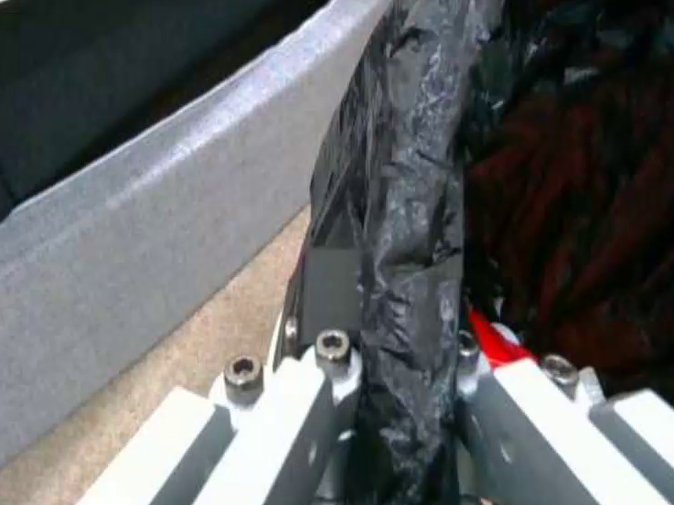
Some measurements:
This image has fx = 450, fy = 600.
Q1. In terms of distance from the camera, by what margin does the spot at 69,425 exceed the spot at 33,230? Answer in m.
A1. Approx. 0.100 metres

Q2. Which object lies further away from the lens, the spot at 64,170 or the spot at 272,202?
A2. The spot at 272,202

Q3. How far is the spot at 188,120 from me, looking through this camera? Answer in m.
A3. Approx. 0.441 metres

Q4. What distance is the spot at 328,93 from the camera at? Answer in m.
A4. Approx. 0.578 metres

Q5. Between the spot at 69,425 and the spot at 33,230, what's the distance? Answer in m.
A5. Approx. 0.184 metres

